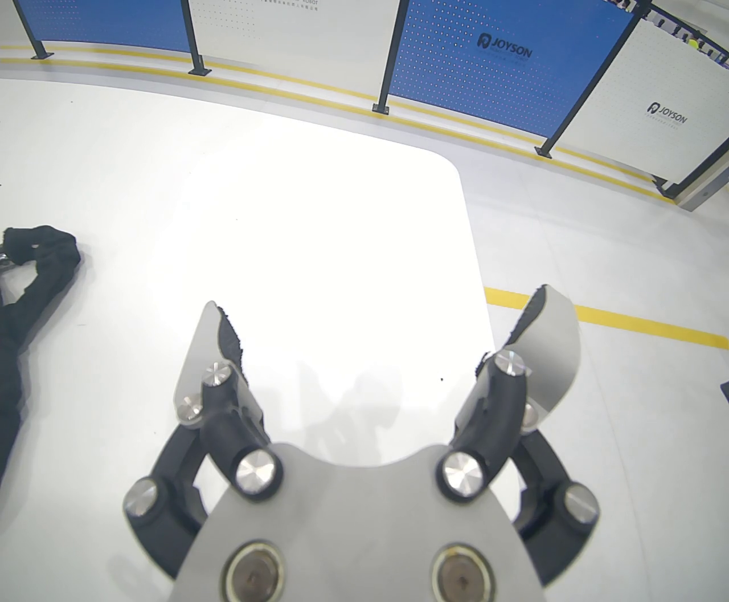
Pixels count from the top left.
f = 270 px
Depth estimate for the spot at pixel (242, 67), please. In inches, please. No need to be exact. 83 in.
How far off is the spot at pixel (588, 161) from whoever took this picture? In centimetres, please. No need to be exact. 239 cm.
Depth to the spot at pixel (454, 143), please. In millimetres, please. 2188 mm.
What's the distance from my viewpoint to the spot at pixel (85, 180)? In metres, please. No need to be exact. 0.27 m.
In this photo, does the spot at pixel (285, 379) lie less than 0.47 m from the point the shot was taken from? Yes.
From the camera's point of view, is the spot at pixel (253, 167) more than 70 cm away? No.
